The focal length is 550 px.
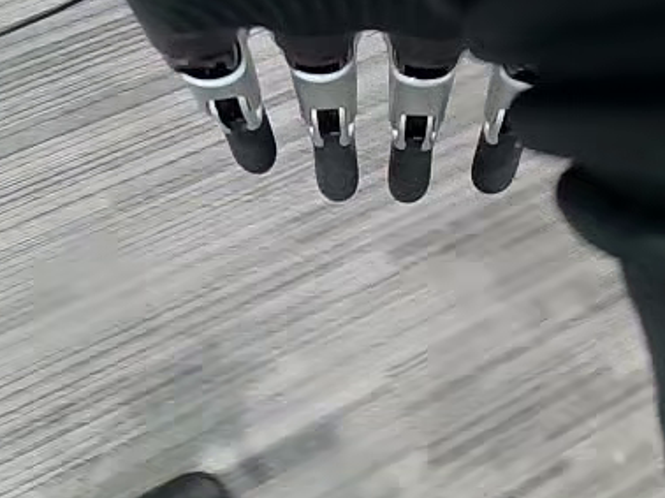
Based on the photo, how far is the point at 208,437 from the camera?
539mm

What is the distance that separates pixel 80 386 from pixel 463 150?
0.465 m

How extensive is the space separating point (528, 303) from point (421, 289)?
120 millimetres

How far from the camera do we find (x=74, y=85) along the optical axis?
611mm

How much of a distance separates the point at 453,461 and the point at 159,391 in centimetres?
30.1

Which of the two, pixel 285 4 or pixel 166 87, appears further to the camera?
pixel 166 87

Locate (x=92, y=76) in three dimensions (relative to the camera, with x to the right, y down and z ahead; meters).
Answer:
(-0.254, -0.183, 0.614)

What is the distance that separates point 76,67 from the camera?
2.018 feet

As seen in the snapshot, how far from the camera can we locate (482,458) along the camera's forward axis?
0.540 m

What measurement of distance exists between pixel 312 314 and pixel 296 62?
451 mm

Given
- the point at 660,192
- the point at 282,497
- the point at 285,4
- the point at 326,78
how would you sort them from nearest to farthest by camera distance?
the point at 660,192, the point at 285,4, the point at 326,78, the point at 282,497

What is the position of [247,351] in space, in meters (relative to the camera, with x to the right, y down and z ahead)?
(-0.086, 0.104, 0.556)

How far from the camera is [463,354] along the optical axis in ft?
1.841

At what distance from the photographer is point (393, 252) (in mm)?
581

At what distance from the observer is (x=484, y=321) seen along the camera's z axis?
569 millimetres

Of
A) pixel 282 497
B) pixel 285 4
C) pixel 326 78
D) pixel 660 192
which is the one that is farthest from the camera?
pixel 282 497

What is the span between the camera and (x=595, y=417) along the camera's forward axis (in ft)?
1.810

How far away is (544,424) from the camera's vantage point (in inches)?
21.61

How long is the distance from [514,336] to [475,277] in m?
0.076

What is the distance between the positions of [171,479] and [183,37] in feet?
1.720

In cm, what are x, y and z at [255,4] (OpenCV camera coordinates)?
(-1.0, -3.3, 7.7)

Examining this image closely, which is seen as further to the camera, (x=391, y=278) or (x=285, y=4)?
(x=391, y=278)

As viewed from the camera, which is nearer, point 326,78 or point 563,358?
point 326,78
